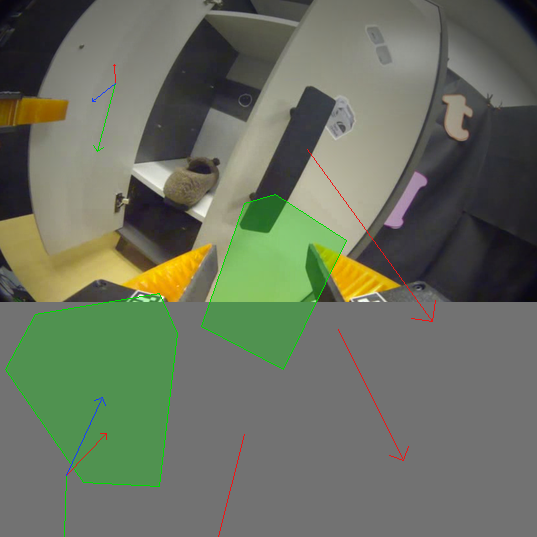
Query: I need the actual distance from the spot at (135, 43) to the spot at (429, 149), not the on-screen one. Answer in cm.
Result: roughly 99 centimetres
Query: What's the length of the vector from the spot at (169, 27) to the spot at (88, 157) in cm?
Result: I get 32 centimetres.
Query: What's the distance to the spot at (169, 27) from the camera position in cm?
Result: That's 31 centimetres.
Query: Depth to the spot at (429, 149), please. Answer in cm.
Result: About 66 centimetres.
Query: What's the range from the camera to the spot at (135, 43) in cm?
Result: It's 27 centimetres away.
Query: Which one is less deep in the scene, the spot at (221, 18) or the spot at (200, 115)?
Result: I'd say the spot at (221, 18).
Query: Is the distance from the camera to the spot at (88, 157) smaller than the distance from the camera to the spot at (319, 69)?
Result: No
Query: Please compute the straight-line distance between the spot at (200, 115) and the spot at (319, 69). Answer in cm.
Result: Roughly 50 centimetres.
